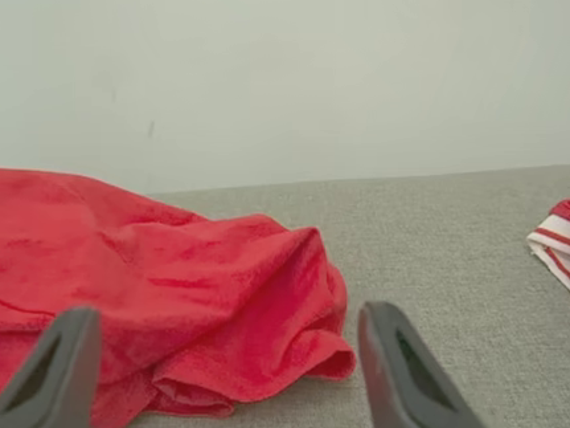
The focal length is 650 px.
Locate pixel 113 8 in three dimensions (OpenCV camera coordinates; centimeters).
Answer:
(-16.0, -18.9, 62.2)

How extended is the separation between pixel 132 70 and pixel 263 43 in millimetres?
129

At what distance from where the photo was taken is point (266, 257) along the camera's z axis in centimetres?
28.4

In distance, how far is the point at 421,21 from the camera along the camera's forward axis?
0.627 meters

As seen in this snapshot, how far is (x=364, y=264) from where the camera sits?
0.365m

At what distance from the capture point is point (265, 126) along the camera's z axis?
66.3cm

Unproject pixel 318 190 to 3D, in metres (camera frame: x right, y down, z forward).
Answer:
(0.024, -0.017, 0.481)

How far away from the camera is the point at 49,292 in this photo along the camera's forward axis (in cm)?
22.9

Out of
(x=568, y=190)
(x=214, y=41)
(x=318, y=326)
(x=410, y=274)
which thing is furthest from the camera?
(x=214, y=41)

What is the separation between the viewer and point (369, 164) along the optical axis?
67.7 centimetres

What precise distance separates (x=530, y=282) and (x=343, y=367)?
13.0 cm

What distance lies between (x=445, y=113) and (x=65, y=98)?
374 millimetres

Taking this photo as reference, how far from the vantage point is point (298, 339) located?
0.267 metres

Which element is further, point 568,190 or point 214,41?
point 214,41

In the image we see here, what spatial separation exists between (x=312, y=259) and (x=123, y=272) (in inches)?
3.51

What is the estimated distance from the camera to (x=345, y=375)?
0.264m

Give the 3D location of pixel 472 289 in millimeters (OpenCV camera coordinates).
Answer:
(97, 39, 336)

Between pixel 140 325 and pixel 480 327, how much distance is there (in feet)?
0.535

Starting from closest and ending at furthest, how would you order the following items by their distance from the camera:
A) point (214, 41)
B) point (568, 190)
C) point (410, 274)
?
point (410, 274)
point (568, 190)
point (214, 41)

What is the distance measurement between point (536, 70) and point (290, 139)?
0.240 m

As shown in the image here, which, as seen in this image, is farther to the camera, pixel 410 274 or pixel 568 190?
pixel 568 190

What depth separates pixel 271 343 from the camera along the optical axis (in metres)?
0.264
